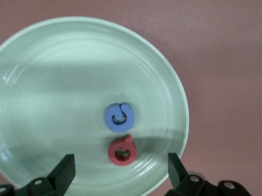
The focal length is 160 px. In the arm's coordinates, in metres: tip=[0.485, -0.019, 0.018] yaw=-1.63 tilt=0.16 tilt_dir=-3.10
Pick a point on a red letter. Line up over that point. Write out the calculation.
Red letter: at (121, 150)
Where the gripper would land: (121, 150)
Gap right in the image ≈ -0.001 m
Gap up in the image ≈ -0.002 m
Image right, in the arm's axes = (cos(yaw), sin(yaw)) = (cos(-1.63), sin(-1.63)) = (-0.059, -0.998)
Image up, in the arm's axes = (-sin(yaw), cos(yaw)) = (0.998, -0.059)
Move = gap right * image right + gap up * image up = -0.001 * (-0.059, -0.998) + (-0.002) * (0.998, -0.059) = (-0.002, 0.001) m
Target = tip + move = (0.485, -0.019) + (-0.002, 0.001) = (0.483, -0.018) m
Length of the move = sqrt((-0.002)^2 + 0.001^2) = 0.002 m
Lined up before moving (within 0.02 m)? 0.002 < 0.02, so yes
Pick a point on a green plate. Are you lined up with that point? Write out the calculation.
Green plate: at (49, 81)
Where the gripper would land: (121, 150)
Gap right in the image ≈ -0.070 m
Gap up in the image ≈ 0.077 m
Image right, in the arm's axes = (cos(yaw), sin(yaw)) = (cos(-1.63), sin(-1.63)) = (-0.059, -0.998)
Image up, in the arm's axes = (-sin(yaw), cos(yaw)) = (0.998, -0.059)
Move = gap right * image right + gap up * image up = -0.070 * (-0.059, -0.998) + 0.077 * (0.998, -0.059) = (0.081, 0.065) m
Target = tip + move = (0.485, -0.019) + (0.081, 0.065) = (0.566, 0.046) m
Length of the move = sqrt(0.081^2 + 0.065^2) = 0.104 m
Lined up (within 0.02 m)? 0.104 >= 0.02, so no
